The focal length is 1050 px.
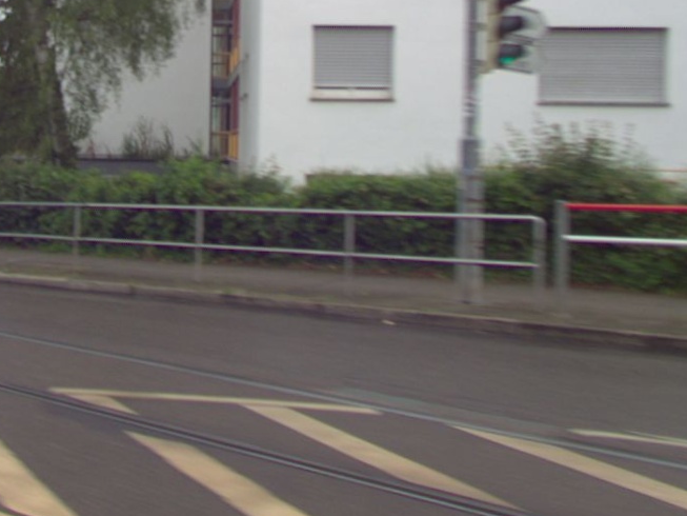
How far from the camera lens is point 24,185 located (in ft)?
55.9

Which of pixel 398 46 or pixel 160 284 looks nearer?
pixel 160 284

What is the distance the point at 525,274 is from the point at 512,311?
2.60 m

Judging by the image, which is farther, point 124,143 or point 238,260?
point 124,143

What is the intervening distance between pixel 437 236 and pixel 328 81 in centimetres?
494

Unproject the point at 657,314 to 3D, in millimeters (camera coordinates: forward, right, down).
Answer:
(10480, 2709, 443)

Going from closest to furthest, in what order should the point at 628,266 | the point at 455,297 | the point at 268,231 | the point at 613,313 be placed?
the point at 613,313, the point at 455,297, the point at 628,266, the point at 268,231

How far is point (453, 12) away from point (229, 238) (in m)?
5.63

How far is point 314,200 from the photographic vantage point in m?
12.0

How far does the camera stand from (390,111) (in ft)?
58.7

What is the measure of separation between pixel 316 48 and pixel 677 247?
716 cm

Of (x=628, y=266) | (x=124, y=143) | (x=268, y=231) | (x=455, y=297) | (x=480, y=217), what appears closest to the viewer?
(x=455, y=297)

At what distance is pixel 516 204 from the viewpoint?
13.5 meters

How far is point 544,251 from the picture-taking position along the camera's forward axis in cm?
1332

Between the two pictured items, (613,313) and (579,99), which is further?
(579,99)

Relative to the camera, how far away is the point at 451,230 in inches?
544

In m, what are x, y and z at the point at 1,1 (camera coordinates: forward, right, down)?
(20.27, -6.85, -5.03)

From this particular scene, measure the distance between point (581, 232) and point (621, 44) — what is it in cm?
637

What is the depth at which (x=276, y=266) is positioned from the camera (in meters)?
13.4

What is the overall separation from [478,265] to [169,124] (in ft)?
81.2

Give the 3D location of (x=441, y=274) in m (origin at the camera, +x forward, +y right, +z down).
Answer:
(13.00, 1.08, 0.17)

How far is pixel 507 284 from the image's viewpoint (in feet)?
40.2

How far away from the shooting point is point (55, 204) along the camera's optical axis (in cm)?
1683
